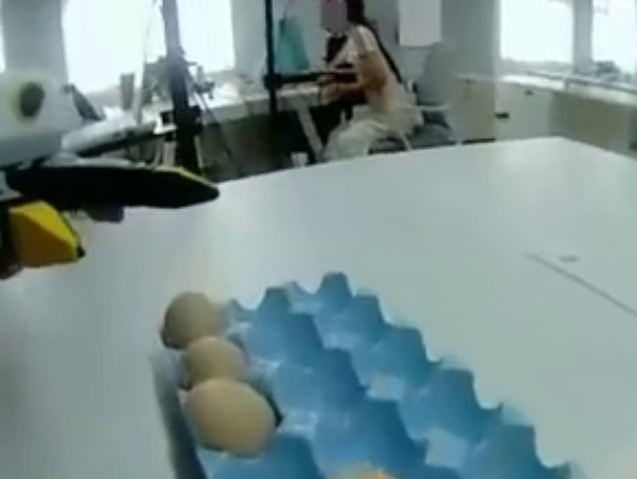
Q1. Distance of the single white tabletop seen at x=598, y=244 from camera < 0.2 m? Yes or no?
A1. No.

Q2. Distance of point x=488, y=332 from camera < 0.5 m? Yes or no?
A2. Yes.

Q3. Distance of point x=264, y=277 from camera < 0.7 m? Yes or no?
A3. Yes.

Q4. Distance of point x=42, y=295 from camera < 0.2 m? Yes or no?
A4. No.

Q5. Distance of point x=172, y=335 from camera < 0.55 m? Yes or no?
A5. Yes.

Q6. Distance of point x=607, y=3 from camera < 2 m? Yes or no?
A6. No.

